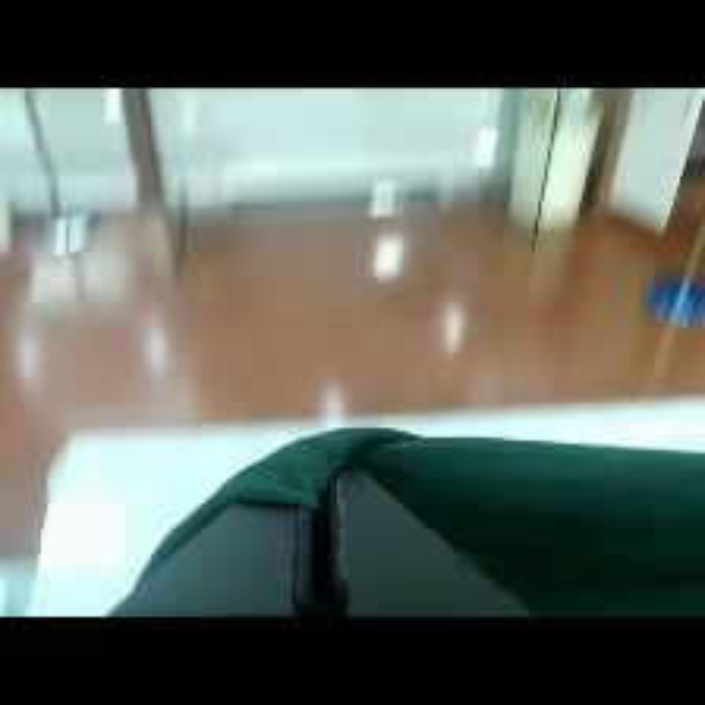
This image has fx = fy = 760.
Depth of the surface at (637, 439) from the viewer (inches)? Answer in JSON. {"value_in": 35}
